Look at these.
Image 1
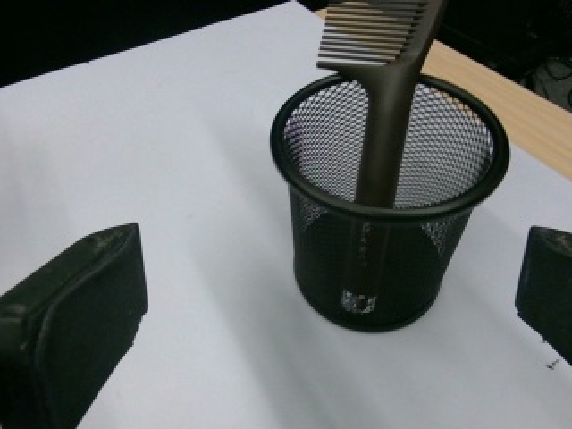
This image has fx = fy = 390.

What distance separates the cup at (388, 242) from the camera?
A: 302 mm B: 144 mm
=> B: 144 mm
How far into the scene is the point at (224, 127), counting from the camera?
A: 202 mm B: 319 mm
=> B: 319 mm
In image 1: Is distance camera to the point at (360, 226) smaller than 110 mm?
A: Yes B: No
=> B: No
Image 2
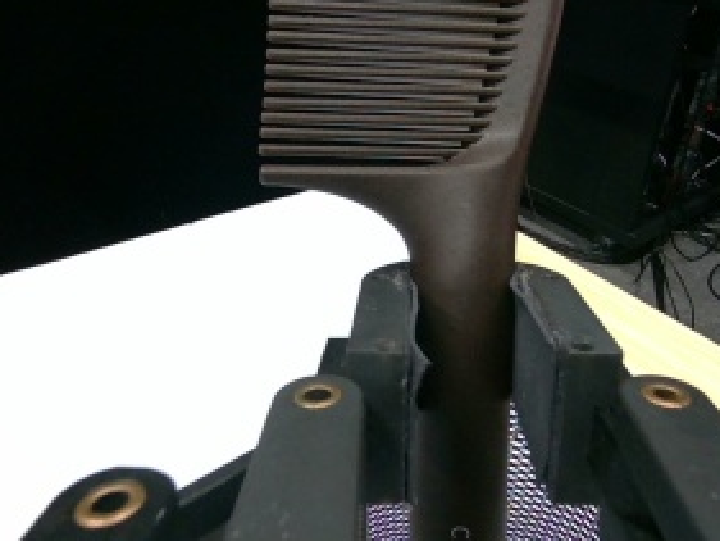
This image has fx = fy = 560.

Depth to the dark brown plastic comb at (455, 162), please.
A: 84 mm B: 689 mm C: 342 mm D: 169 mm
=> A: 84 mm
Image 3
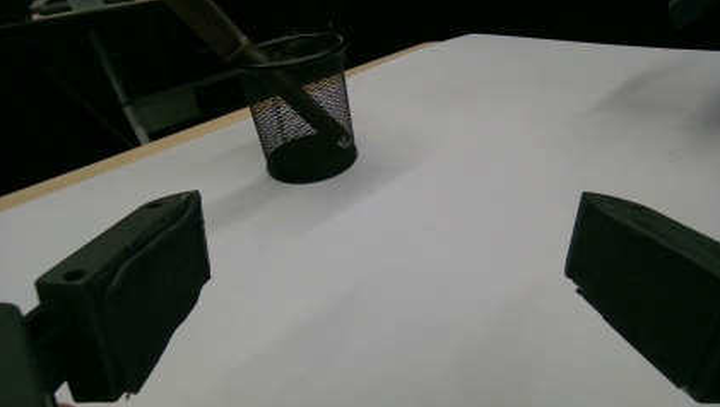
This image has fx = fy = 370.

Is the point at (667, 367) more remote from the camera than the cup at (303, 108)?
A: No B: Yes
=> A: No
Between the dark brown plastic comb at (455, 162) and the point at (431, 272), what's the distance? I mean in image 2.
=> 18 mm
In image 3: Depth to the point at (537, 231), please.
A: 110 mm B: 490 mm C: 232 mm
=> C: 232 mm
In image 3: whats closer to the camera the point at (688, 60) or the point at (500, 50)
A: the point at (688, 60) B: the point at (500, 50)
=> A: the point at (688, 60)
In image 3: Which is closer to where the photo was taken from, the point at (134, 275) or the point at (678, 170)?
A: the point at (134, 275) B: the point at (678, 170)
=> A: the point at (134, 275)
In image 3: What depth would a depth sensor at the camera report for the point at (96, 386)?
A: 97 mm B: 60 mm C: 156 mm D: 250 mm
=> B: 60 mm
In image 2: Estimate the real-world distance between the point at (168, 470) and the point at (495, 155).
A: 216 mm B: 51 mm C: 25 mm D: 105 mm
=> A: 216 mm
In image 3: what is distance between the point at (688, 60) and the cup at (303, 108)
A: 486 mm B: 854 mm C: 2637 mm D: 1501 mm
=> A: 486 mm
